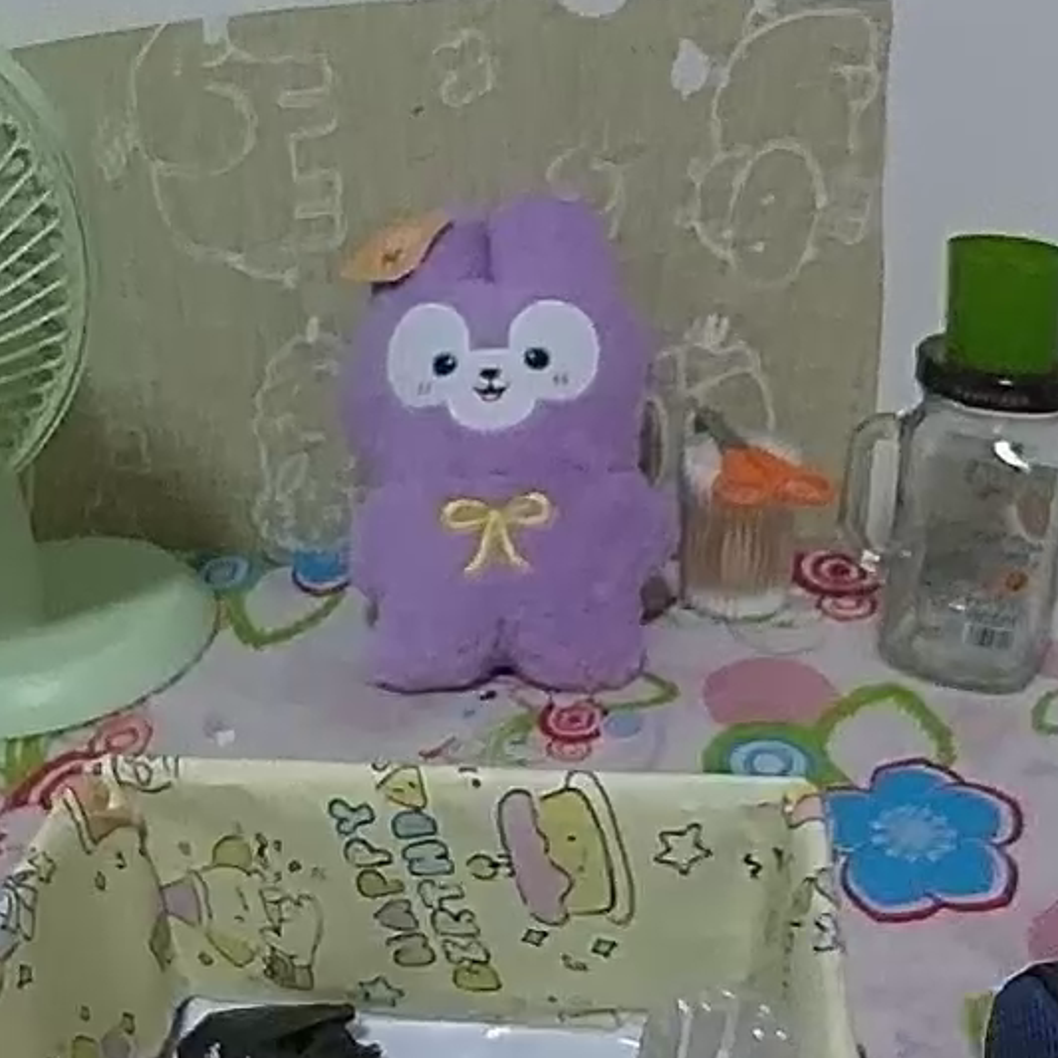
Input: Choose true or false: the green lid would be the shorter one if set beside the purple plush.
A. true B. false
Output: A.
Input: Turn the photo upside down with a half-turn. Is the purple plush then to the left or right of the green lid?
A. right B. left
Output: A.
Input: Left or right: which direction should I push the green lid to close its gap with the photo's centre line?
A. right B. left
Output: B.
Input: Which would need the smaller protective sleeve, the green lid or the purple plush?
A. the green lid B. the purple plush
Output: A.
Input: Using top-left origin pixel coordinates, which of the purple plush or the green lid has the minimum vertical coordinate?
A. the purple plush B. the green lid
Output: B.
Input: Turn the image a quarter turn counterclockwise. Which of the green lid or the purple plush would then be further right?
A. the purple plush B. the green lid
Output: A.
